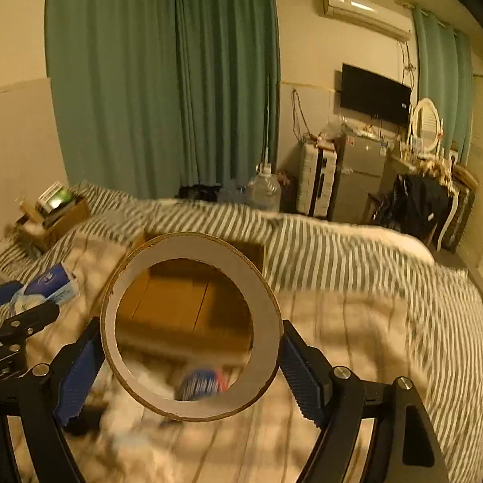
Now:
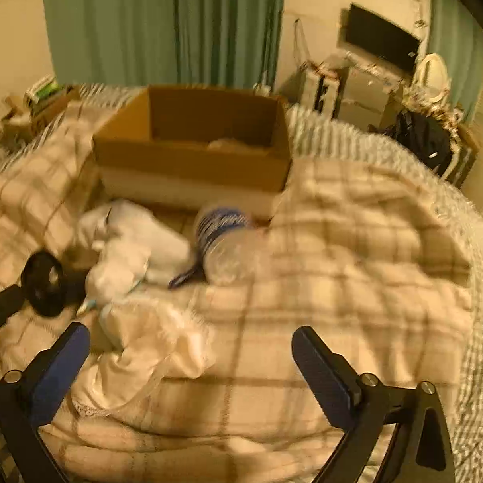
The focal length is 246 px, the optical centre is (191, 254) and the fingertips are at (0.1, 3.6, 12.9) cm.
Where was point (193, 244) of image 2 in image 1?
[178, 394]
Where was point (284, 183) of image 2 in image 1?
[251, 348]
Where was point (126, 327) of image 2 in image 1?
[127, 465]
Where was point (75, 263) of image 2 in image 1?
[92, 401]
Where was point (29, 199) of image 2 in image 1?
[50, 339]
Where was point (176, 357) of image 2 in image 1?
[158, 480]
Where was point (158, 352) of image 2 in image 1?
[145, 482]
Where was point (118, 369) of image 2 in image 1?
out of view
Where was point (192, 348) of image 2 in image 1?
[167, 477]
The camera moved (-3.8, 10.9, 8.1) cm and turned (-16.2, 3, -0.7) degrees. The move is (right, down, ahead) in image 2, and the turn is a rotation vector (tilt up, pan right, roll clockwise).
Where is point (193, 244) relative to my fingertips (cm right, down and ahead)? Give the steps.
Match in image 1: (178, 394)
Lens distortion: too large to triangulate
Depth: about 24.7 cm
Right of the camera = (x - centre x) * depth / focal length = (193 - 191) * 24.7 / 246 = 0.2 cm
Down from the camera = (y - centre y) * depth / focal length = (244 - 254) * 24.7 / 246 = -1.0 cm
From the fingertips = (right, down, depth) - fingertips = (0.2, -1.0, 24.7) - (0.1, 3.6, 12.9) = (0.1, -4.6, 11.8) cm
Is that point where the fingertips would close? no
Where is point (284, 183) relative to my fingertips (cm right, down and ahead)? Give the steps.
Match in image 1: (251, 348)
Lens distortion: too large to triangulate
Depth: about 23.8 cm
Right of the camera: about 9.7 cm
Down from the camera: about -7.4 cm
From the fingertips = (right, down, depth) - fingertips = (9.7, -7.4, 23.8) - (0.1, 3.6, 12.9) = (9.6, -11.0, 10.9) cm
Is that point where the fingertips would close? no
